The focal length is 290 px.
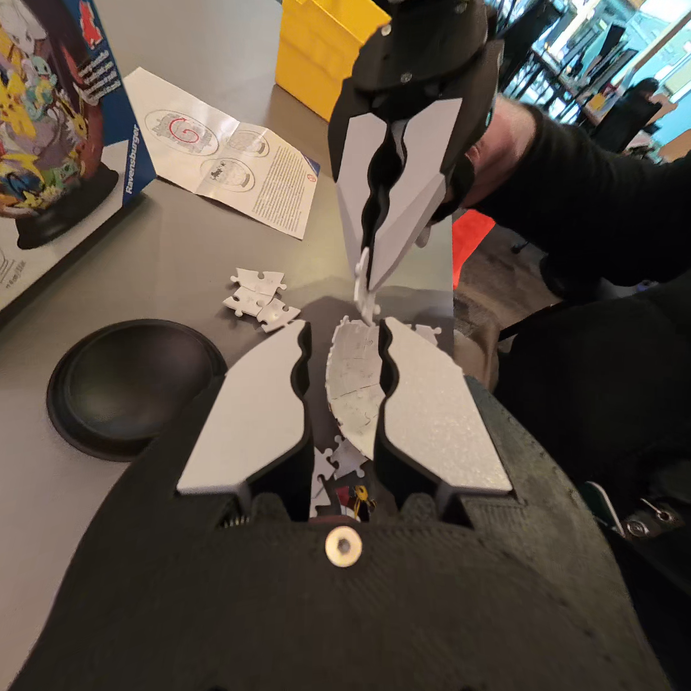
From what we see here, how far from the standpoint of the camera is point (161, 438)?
72 millimetres

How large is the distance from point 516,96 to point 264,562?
5.481m

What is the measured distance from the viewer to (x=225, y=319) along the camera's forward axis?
22.4cm

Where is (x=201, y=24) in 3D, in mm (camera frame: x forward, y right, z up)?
(406, -202, 450)

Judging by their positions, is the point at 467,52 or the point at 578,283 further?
the point at 578,283

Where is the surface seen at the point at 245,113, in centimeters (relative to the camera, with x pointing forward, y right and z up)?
(35.8, -12.3, 28.7)

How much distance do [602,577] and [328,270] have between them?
0.280 metres

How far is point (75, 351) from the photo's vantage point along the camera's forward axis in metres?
0.167

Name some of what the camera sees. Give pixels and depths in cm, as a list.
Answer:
- colourful cardboard puzzle box [56, 142]: 16.0 cm
- grey table [194, 261]: 23.4 cm
- folded white paper instruction sheet [231, 157]: 30.4 cm
- yellow plastic bin [321, 56]: 37.6 cm
- round black plastic stand [131, 389]: 16.5 cm

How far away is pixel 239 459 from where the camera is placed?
67mm

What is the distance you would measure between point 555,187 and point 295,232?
0.806ft

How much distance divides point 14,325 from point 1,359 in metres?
0.021

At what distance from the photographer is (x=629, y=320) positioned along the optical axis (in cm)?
23.7

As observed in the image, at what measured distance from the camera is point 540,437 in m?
0.246

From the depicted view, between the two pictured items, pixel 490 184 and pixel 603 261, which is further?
pixel 603 261

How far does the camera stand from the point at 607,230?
296 mm

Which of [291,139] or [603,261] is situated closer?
[603,261]

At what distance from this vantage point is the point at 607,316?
0.253 metres
